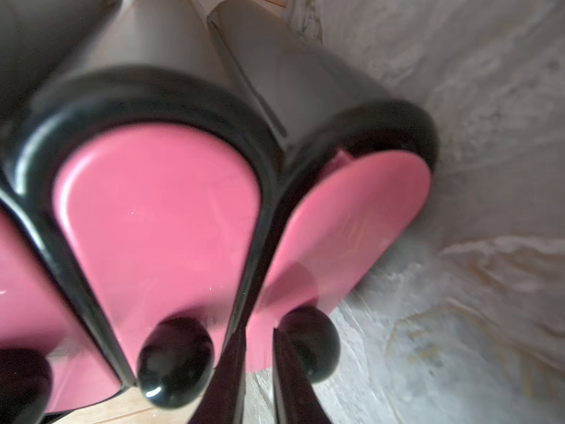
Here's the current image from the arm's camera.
Q1. Please tell me the depth of the spot at pixel (262, 185) as seen from the camera. Measure in cm. Write numbers in words.
A1. Six centimetres

Q2. How far away from the viewer does the spot at pixel (103, 322) sit? Measure in cm. Write numbers in words.
A2. Eight centimetres

Q3. Which is the closer of the two, the spot at pixel (299, 271) or the spot at pixel (68, 249)?
A3. The spot at pixel (68, 249)

Q4. So how far away from us is the spot at pixel (123, 388) in this picture? Measure in cm. Write numbers in words.
A4. Thirteen centimetres

